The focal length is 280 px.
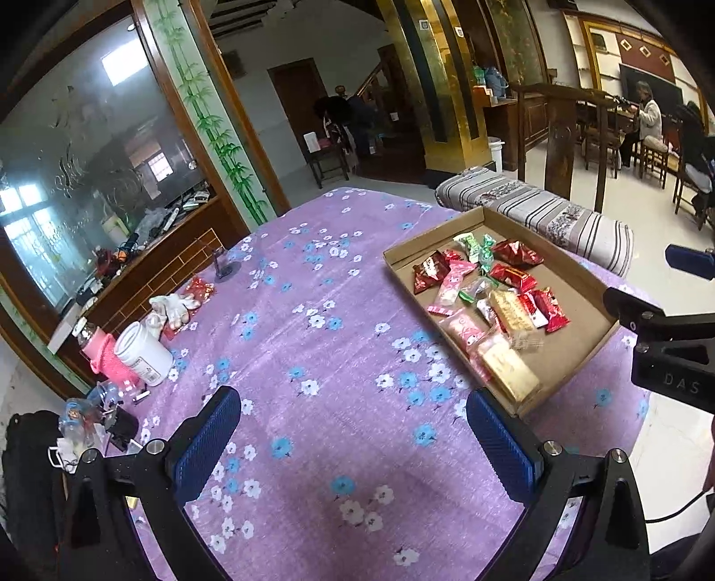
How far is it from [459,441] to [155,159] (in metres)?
1.484

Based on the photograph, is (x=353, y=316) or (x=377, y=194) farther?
(x=377, y=194)

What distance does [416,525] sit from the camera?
0.594ft

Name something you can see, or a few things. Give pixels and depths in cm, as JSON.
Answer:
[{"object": "table", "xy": [313, 358], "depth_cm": 36.0}, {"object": "white jar", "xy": [143, 353], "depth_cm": 38.6}]

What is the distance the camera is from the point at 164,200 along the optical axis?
1.035 m

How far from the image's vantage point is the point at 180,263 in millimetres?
1057

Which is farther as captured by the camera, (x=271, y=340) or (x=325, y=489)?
(x=271, y=340)

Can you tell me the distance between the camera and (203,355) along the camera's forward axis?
0.431 metres

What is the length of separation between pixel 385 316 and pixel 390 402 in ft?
0.426

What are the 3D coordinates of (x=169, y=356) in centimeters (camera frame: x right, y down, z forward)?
(-36.3, 9.5, 44.8)

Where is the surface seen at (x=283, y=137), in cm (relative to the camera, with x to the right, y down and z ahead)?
(-118.2, -286.7, 387.8)

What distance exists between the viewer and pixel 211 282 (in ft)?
2.056

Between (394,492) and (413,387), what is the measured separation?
0.383 ft

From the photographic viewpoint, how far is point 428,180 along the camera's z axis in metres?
2.243

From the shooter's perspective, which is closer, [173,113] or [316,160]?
[173,113]

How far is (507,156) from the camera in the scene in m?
2.073

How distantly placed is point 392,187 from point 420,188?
328mm

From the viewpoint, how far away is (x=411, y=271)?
0.413 metres
